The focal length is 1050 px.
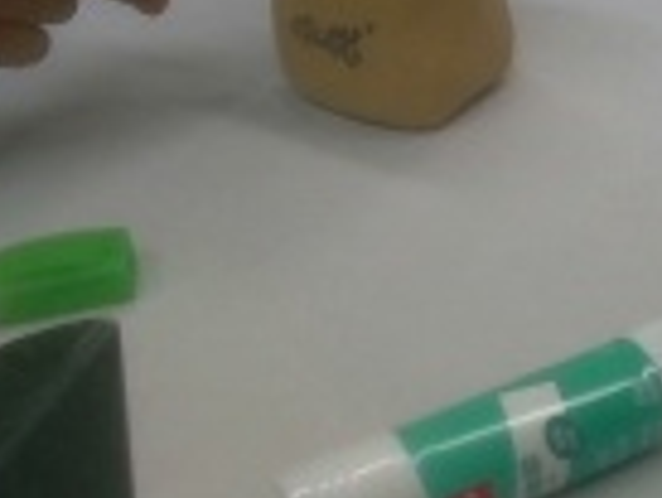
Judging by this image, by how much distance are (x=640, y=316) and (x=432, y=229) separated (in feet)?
0.237

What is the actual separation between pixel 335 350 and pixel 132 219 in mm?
100

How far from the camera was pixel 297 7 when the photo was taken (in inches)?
14.16

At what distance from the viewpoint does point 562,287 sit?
0.280 m

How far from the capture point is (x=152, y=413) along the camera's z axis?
0.880 ft

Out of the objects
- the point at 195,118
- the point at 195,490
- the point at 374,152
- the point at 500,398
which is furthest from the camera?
the point at 195,118

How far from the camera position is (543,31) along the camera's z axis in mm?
410

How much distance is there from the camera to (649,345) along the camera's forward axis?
0.725ft

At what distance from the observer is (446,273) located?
29.4 centimetres

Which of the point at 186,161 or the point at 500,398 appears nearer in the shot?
the point at 500,398

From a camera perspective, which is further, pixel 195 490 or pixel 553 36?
pixel 553 36

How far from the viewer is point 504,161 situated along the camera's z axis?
13.24 inches

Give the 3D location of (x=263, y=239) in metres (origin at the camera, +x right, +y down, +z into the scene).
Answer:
(-0.019, -0.002, 0.323)

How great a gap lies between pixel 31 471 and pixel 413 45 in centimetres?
28.2

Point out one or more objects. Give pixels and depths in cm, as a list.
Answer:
- green-and-white glue stick [504, 447]: 20.8 cm

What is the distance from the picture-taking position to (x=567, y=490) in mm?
224

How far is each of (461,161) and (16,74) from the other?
20.7cm

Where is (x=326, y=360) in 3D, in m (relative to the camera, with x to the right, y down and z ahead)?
(0.000, 0.029, 0.273)
